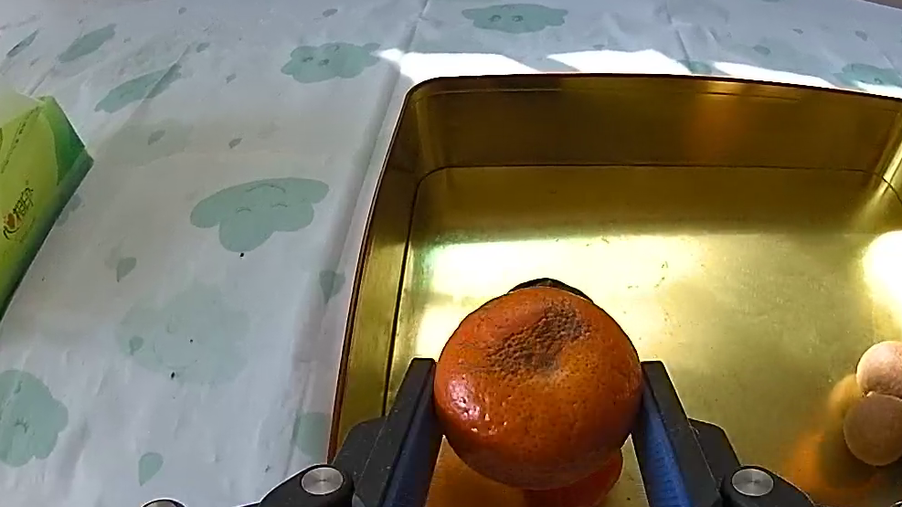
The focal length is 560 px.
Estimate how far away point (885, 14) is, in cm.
38.9
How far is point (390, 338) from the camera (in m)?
0.19
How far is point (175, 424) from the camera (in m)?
0.16
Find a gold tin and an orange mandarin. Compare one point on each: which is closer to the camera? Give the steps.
Gold tin: pixel (661, 121), depth ≈ 23.6 cm
Orange mandarin: pixel (537, 396), depth ≈ 9.7 cm
Comparison: 9.7 < 23.6
Closer to the camera: orange mandarin
